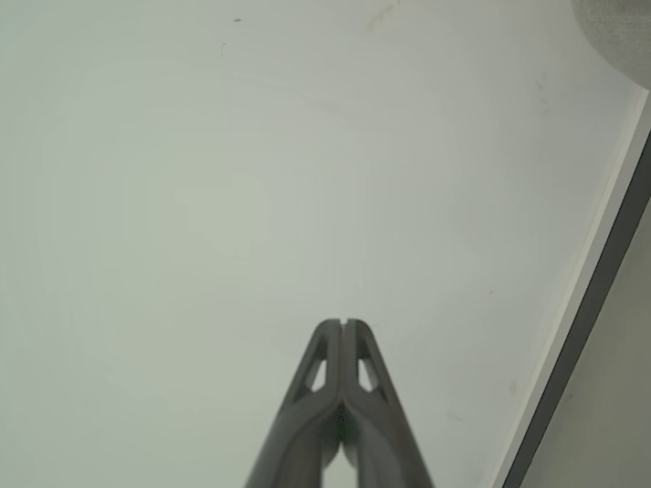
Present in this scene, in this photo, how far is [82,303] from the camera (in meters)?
0.695

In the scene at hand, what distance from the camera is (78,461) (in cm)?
82.8

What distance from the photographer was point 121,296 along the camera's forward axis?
2.274 feet

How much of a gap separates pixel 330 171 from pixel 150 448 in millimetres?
624

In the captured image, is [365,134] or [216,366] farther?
[216,366]

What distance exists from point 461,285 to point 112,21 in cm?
57.4

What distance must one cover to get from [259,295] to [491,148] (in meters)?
0.396

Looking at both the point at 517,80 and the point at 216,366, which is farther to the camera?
the point at 216,366

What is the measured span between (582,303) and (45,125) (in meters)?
0.813

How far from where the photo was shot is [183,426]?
80.1cm

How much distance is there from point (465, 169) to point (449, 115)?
0.248ft

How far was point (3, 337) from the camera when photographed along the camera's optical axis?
2.341 ft

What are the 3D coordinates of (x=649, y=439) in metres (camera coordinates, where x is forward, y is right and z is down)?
(0.578, 0.462, 0.275)

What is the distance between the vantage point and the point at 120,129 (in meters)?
0.601

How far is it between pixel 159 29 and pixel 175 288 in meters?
0.342

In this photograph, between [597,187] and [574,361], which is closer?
[597,187]

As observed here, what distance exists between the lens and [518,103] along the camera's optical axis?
0.595m

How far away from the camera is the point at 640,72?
1.017 ft

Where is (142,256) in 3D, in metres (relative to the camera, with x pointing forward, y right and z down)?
(0.669, -0.266, 0.020)

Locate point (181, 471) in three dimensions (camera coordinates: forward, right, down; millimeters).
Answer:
(848, -287, 448)

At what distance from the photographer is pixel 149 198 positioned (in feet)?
2.084
